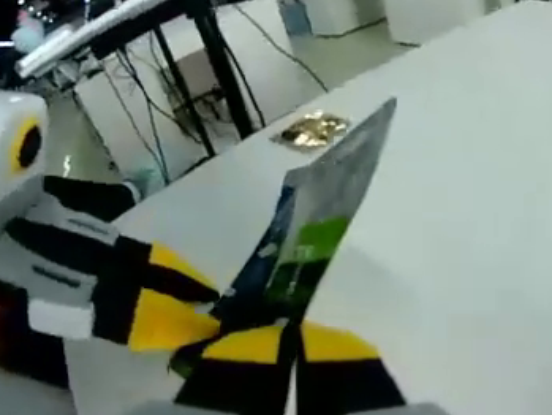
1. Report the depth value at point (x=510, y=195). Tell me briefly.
The distance between the lens and point (x=510, y=195) is 18.5 cm.
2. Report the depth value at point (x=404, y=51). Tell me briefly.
The distance between the lens and point (x=404, y=51) is 241.7 cm.
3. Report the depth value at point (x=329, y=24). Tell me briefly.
The distance between the lens and point (x=329, y=24) is 317.1 cm.
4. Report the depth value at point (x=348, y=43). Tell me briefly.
The distance between the lens and point (x=348, y=43) is 294.2 cm.
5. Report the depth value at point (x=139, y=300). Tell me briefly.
The distance between the lens and point (x=139, y=300) is 14.8 cm.
